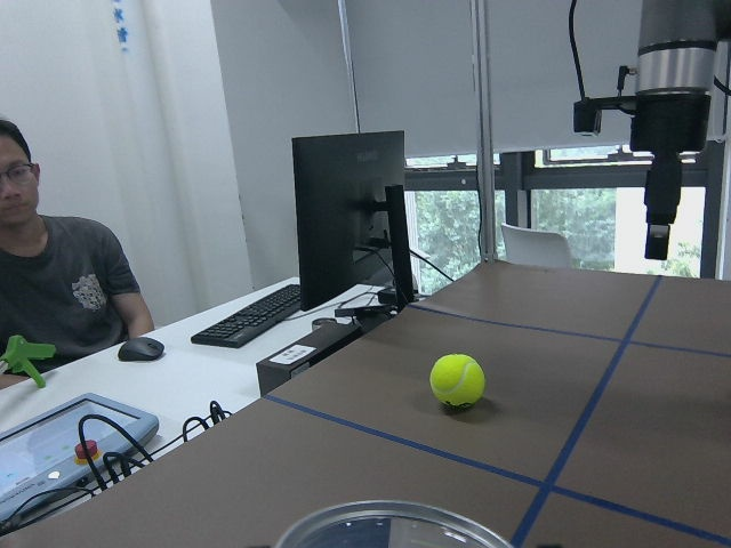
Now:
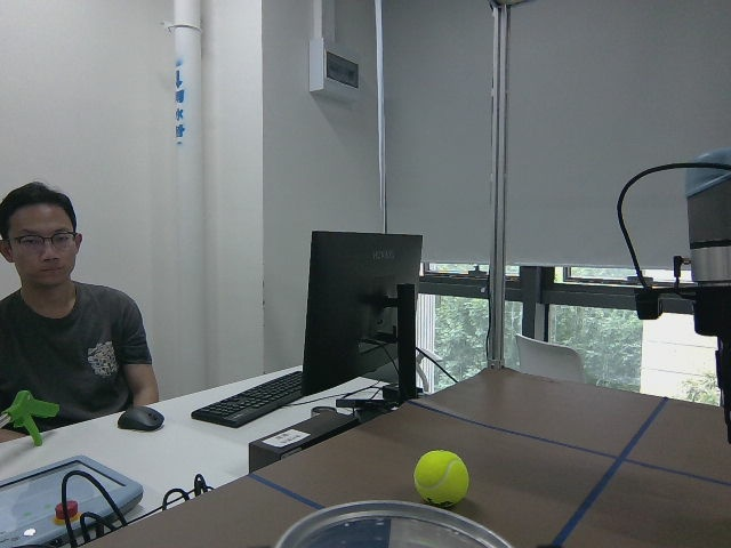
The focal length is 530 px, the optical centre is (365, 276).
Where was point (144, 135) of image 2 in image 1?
[85, 45]
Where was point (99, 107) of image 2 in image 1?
[30, 17]
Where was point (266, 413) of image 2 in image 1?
[266, 330]
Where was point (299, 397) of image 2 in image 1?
[296, 311]
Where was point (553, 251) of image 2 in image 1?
[534, 135]
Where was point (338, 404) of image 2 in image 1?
[337, 314]
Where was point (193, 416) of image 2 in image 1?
[193, 340]
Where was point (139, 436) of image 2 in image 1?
[143, 367]
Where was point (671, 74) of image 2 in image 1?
out of view
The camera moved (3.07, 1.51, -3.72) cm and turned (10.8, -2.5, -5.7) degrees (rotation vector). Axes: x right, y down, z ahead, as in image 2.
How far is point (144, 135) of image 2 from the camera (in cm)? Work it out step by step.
Match in image 1: (85, 45)
Lens distortion: small
Without the rotation = (85, 45) rotated by (-10.8, 2.5, 5.7) degrees = (148, 137)
Disparity in x = 148 - 144 = 4 px, too small to triangulate
Depth: about 259.8 cm
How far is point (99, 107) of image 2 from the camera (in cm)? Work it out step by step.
Match in image 1: (30, 17)
Lens distortion: small
Without the rotation = (30, 17) rotated by (-10.8, 2.5, 5.7) degrees = (104, 109)
Disparity in x = 104 - 99 = 5 px, too small to triangulate
Depth: about 242.2 cm
